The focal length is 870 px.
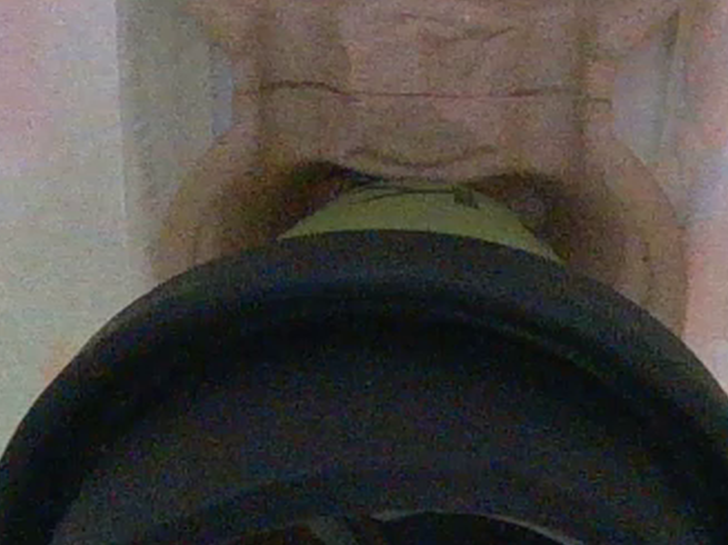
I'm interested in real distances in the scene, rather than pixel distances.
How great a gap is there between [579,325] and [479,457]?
0.019 m

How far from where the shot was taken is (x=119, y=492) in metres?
0.075

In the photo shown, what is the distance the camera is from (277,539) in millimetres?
73

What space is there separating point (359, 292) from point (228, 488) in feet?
0.073

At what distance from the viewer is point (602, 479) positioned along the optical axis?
0.229 ft

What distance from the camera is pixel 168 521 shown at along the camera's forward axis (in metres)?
0.067

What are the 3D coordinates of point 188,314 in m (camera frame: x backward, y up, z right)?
(-0.081, -0.004, -0.016)

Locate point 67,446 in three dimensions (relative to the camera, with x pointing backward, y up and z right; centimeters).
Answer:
(-8.7, -1.7, -2.9)

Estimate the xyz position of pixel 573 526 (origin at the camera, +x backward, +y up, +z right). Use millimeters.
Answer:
(-66, -20, 16)

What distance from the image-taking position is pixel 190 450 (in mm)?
73

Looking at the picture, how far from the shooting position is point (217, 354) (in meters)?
0.083

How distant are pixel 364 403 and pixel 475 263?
18mm

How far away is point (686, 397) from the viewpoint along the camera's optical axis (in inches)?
3.21

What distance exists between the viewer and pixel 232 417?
7.5cm

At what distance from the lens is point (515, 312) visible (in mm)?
79
